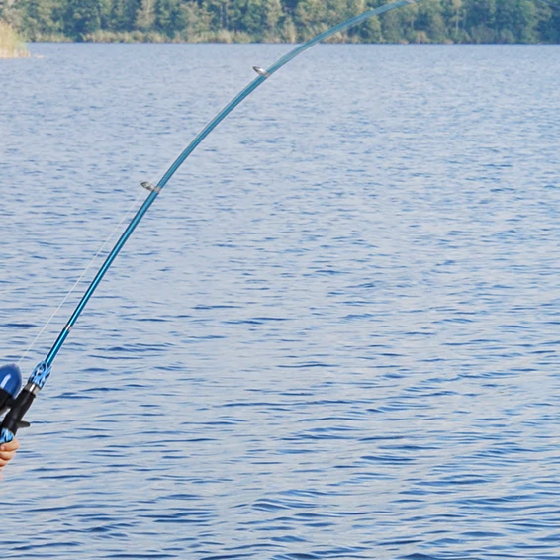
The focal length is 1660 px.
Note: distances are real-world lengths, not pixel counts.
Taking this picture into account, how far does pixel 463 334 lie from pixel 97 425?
3998mm

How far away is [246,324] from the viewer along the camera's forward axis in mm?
12607

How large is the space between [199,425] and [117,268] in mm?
6314

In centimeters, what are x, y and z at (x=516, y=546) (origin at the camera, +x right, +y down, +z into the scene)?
(103, 116, 720)

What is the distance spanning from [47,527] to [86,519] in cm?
21

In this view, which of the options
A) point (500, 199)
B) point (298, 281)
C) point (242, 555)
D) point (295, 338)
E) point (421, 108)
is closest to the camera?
point (242, 555)

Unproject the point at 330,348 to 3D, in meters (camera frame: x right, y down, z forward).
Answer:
(0.36, 0.49, 11.71)

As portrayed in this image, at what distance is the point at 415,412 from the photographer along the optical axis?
388 inches

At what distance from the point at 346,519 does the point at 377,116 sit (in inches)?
1274

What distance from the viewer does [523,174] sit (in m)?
25.5

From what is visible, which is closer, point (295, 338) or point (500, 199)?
point (295, 338)

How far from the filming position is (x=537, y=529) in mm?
7478

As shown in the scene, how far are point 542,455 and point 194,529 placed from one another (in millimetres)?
2369

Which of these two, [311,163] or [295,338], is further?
[311,163]

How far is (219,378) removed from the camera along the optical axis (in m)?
10.6

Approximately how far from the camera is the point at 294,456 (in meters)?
8.65

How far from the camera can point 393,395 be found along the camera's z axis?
10.3 meters

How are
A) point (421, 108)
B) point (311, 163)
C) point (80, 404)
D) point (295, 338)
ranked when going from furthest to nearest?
point (421, 108) → point (311, 163) → point (295, 338) → point (80, 404)

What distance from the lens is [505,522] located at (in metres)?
7.57

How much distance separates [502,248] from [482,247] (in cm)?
20

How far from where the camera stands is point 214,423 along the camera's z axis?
9.36 metres

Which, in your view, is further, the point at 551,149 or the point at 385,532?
the point at 551,149

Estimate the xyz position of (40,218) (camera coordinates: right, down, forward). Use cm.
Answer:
(-280, -72, 1928)
